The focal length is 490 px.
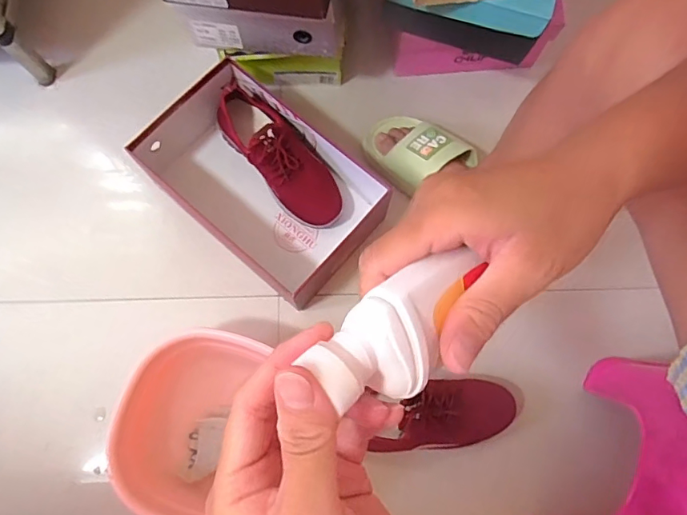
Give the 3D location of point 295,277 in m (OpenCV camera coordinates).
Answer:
(-0.073, 0.031, 0.756)

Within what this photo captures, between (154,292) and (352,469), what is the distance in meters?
0.612

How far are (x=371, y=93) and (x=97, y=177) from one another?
0.485 metres

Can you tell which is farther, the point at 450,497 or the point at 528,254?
the point at 450,497

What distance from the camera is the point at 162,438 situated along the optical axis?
0.655 metres

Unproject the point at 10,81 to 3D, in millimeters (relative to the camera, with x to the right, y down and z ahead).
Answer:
(-593, -315, 877)

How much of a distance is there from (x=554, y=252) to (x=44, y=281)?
782 millimetres

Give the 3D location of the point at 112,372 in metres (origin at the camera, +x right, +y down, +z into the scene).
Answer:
(-0.346, 0.172, 0.738)

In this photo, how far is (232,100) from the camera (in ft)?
2.500

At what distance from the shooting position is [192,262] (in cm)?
76.4

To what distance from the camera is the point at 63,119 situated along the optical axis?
2.792 feet

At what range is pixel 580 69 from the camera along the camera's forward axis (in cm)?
35.2

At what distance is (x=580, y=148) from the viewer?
22.3 cm

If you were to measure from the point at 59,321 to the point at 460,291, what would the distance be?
28.45 inches

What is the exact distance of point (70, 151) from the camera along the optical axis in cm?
83.3

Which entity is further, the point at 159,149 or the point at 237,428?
the point at 159,149

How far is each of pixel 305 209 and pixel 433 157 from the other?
0.670ft

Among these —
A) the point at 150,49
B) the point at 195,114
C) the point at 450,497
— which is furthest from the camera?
the point at 150,49

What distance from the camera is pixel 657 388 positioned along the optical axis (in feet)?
1.973

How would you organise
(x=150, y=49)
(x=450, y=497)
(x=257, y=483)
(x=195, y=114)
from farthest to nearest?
(x=150, y=49)
(x=195, y=114)
(x=450, y=497)
(x=257, y=483)

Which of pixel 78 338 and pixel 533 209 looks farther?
pixel 78 338

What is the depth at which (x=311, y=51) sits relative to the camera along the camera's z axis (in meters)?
0.699

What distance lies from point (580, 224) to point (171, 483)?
24.65 inches
